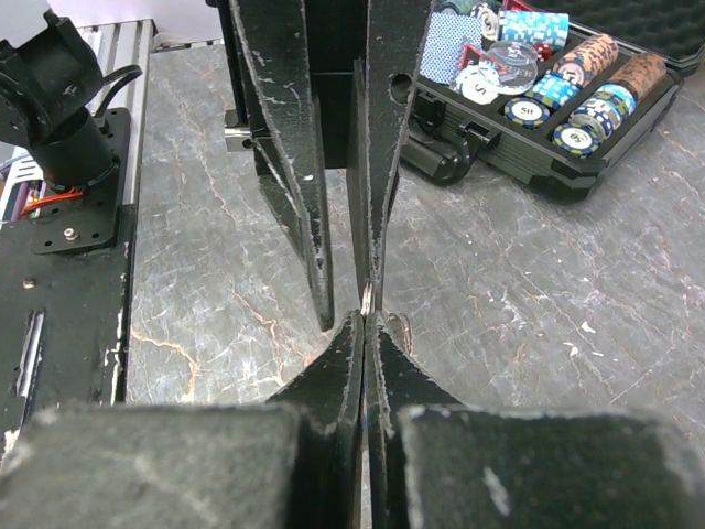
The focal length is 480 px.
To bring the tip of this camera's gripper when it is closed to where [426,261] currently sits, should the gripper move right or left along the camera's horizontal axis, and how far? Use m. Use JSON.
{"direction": "right", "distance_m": 0.060}

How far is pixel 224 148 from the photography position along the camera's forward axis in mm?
504

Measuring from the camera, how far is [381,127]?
0.505 feet

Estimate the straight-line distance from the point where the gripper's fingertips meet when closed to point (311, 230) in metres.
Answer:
0.034

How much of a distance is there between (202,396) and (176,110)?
13.67 inches

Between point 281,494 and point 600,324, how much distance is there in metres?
0.389

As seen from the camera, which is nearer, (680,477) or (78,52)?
(680,477)

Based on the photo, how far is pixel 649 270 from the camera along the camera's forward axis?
391mm

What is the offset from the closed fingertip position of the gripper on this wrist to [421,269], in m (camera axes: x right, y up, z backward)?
(0.055, 0.013, -0.253)

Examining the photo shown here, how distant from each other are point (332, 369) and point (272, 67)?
0.313 feet

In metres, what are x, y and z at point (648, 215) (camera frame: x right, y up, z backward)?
(0.273, 0.045, -0.427)

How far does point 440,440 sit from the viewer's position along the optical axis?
3.2 cm

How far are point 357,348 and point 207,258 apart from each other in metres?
0.334

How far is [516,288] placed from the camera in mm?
386

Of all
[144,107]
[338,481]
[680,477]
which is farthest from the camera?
[144,107]

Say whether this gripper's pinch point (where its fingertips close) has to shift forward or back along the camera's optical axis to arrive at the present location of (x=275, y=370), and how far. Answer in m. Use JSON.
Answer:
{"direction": "forward", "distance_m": 0.204}

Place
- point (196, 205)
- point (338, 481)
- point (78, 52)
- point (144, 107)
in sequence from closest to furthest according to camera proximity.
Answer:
point (338, 481) → point (78, 52) → point (196, 205) → point (144, 107)

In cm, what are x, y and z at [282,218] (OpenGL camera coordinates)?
(-2.8, 1.9, -19.6)

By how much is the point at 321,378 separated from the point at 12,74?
0.384 meters

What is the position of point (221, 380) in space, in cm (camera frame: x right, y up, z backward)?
(-9.5, -8.5, -35.1)

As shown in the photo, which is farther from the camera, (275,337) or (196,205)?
(196,205)

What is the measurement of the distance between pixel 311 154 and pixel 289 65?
0.089 feet

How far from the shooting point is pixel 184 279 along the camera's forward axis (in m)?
0.406

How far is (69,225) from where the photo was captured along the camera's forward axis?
1.421ft

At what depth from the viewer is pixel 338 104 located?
0.181 metres

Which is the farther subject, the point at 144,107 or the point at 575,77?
the point at 144,107

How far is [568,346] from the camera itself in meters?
0.354
